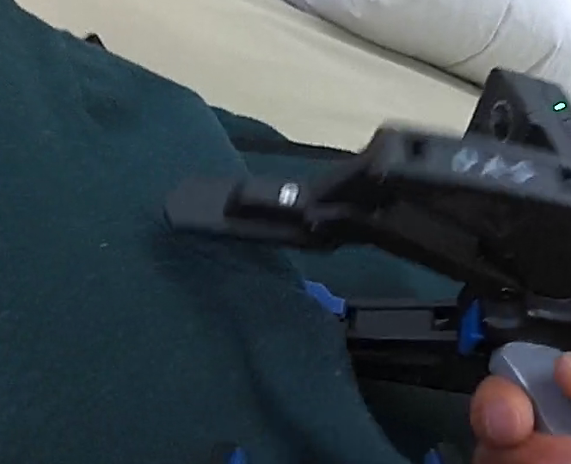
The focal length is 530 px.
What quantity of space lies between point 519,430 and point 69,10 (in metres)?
0.316

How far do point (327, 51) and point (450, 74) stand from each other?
0.238 metres

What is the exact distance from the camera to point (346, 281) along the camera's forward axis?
0.761 feet

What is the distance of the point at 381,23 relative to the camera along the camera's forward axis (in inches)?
19.31

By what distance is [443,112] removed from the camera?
0.513m

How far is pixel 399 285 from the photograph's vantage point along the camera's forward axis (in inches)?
9.40

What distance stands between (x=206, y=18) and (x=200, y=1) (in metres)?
0.029

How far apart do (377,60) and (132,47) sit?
10.90 inches

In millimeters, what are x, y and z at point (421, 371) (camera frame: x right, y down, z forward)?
(49, 50, 181)

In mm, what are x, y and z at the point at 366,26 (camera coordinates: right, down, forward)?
(76, -207, 495)

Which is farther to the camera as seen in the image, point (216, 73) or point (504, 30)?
point (504, 30)

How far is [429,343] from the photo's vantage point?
17.4 centimetres

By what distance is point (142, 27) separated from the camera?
314 millimetres

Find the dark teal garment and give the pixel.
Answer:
(58, 290)

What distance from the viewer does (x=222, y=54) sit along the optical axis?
1.125ft

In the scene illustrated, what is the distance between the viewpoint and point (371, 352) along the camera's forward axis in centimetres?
18.3
